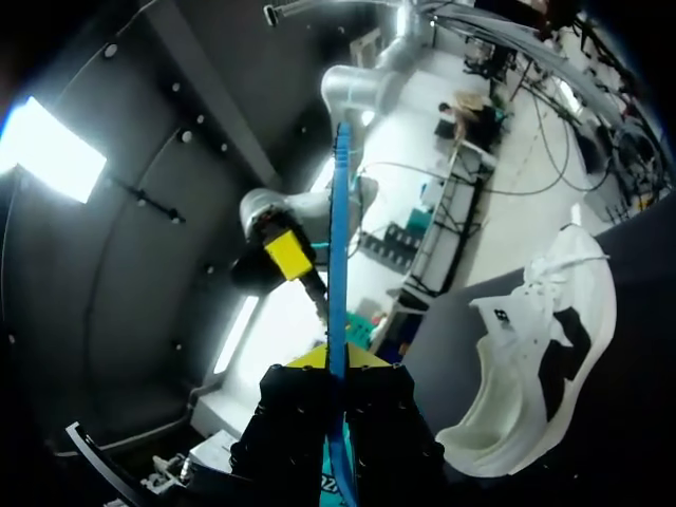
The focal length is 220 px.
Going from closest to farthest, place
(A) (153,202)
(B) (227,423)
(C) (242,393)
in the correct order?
(A) (153,202) < (B) (227,423) < (C) (242,393)

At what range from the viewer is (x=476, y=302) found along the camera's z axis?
6.11 inches

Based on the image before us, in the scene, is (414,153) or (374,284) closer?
(374,284)

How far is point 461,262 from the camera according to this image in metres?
2.940

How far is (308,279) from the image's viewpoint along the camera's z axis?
279 millimetres

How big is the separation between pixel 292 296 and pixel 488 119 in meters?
4.485

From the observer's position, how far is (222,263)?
3098mm

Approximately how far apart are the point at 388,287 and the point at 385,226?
0.872 m

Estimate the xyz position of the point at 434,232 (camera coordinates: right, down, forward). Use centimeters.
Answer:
(145.8, -39.9, 317.0)

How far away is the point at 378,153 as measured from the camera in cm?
353.7

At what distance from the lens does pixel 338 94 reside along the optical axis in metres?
0.434

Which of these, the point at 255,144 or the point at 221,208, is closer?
the point at 255,144

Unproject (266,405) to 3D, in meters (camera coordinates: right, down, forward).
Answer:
(-0.025, 0.050, 0.062)

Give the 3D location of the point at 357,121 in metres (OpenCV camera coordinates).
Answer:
(0.049, -0.357, 0.502)

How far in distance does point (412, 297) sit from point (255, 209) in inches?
81.38

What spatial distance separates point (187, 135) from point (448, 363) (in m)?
2.623

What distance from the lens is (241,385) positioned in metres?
3.076

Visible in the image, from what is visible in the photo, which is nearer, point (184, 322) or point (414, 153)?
point (184, 322)

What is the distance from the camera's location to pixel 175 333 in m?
2.531

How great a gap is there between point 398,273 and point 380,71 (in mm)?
2781

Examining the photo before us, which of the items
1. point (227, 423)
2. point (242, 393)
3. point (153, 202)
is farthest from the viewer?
point (242, 393)

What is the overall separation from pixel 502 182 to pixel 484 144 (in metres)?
1.280

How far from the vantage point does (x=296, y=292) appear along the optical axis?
3276 mm
